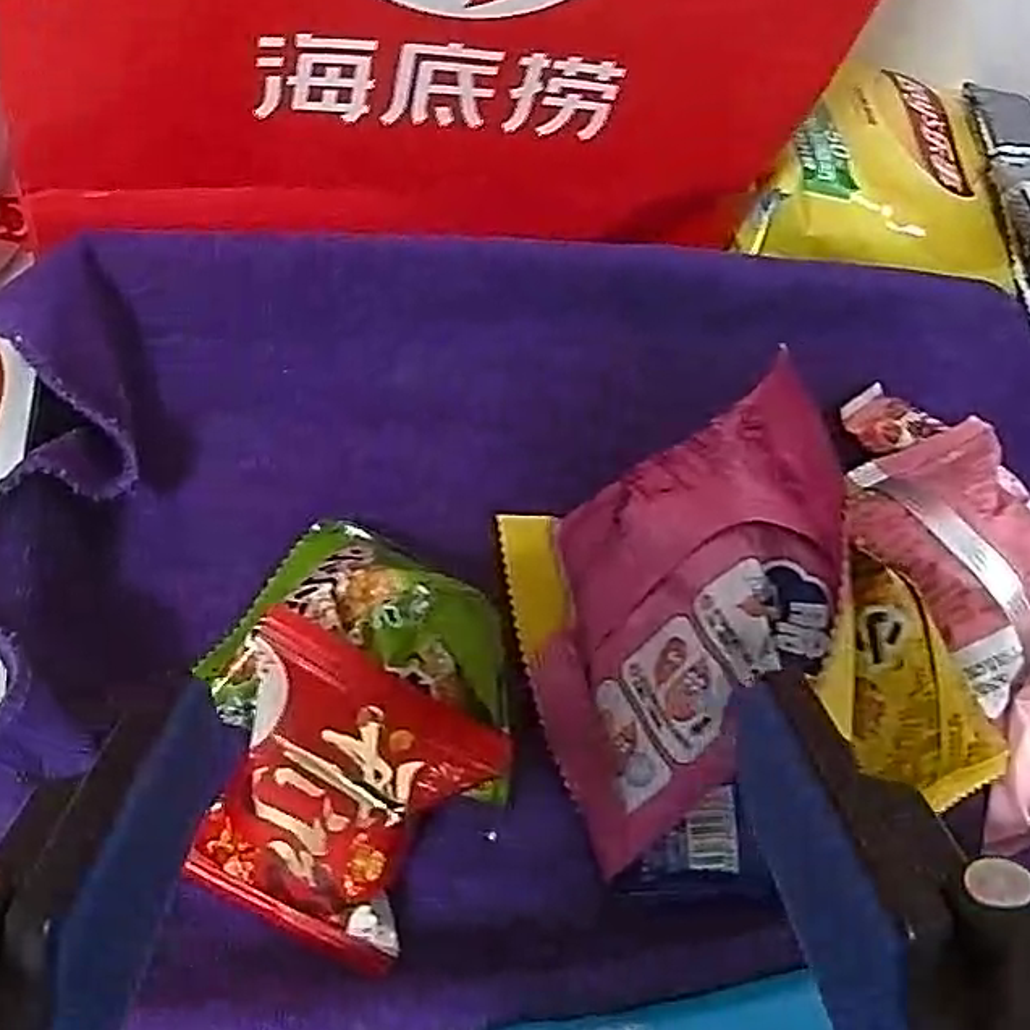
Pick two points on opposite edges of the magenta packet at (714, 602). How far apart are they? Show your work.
Real size ≈ 8.9 cm
Opposite edges: (546, 730), (842, 506)
Size in the image = √((842 - 546)² + (730 - 506)²) = 371 px
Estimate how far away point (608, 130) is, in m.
0.268
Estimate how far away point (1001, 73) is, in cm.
43.5
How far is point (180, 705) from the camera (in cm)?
10.5
